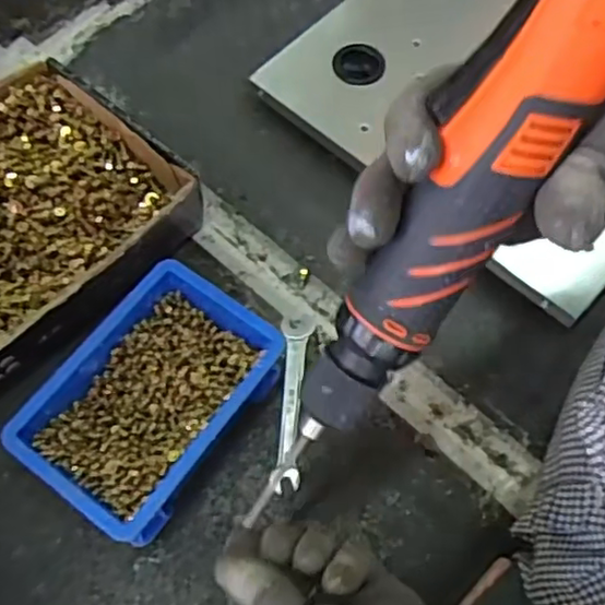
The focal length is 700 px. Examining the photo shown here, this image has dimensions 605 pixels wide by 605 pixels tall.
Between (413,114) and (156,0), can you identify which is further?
(156,0)

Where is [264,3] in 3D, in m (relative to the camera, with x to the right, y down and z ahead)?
(-0.034, -0.269, 0.629)

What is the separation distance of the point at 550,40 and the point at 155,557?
34.7cm

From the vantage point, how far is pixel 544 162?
252 mm

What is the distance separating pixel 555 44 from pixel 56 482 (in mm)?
325

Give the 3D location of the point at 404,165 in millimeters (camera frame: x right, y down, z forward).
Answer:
(37, -49, 252)

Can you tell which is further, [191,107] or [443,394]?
[191,107]

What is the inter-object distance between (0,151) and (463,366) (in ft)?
1.19

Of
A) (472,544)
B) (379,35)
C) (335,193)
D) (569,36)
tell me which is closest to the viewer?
(569,36)

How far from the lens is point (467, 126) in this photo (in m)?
0.25

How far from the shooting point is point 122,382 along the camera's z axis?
0.44 metres

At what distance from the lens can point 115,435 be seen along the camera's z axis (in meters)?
0.43

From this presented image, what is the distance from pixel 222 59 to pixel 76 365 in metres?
0.31

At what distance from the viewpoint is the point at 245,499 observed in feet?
1.42

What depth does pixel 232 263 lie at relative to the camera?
50.8cm

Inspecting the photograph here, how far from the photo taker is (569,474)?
1.236 feet

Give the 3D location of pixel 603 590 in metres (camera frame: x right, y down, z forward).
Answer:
(0.147, 0.141, 0.347)

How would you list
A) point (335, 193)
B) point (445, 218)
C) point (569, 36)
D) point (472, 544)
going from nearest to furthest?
point (569, 36) < point (445, 218) < point (472, 544) < point (335, 193)

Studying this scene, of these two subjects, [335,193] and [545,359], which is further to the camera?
[335,193]

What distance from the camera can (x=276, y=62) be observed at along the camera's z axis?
0.55 meters

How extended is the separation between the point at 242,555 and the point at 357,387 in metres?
0.13

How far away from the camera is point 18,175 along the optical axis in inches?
19.74

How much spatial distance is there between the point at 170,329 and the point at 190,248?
8.6cm
